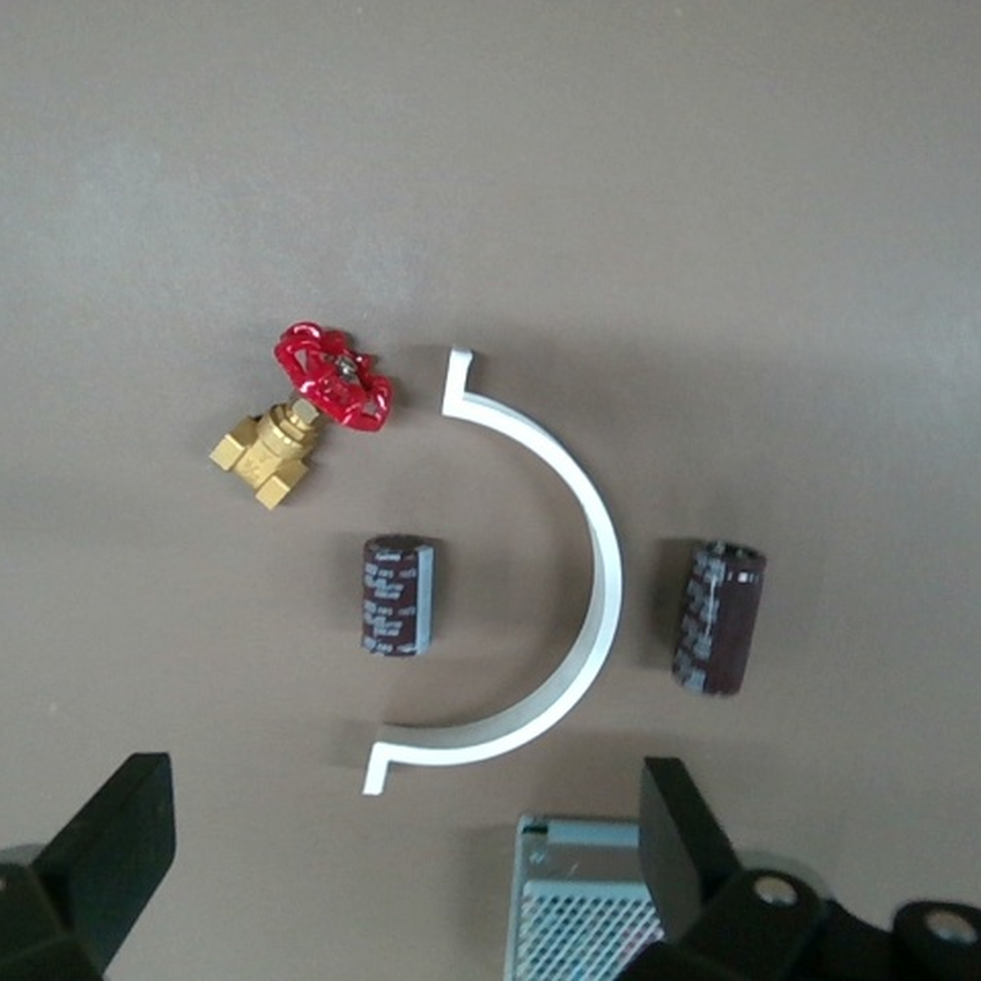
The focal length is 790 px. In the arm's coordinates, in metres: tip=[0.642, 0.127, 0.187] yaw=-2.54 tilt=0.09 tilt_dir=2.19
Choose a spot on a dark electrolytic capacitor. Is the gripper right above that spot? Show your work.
Dark electrolytic capacitor: pixel (724, 587)
Going straight down, the gripper lands at: (430, 578)
Gap right in the picture ≈ 0.121 m
Gap up in the picture ≈ -0.006 m
Picture right, in the arm's axes = (cos(yaw), sin(yaw)) = (cos(-2.54), sin(-2.54)) = (-0.824, -0.566)
Picture up, in the arm's axes = (-sin(yaw), cos(yaw)) = (0.566, -0.824)
Move = gap right × picture right + gap up × picture up = 0.121 × (-0.824, -0.566) + (-0.006) × (0.566, -0.824) = (-0.103, -0.064) m
Goal = tip + move = (0.642, 0.127) + (-0.103, -0.064) = (0.539, 0.063) m
Distance to move = √((-0.103)² + (-0.064)²) = 0.121 m
Lined up (within 0.02 m)? 0.121 ≥ 0.02, so no
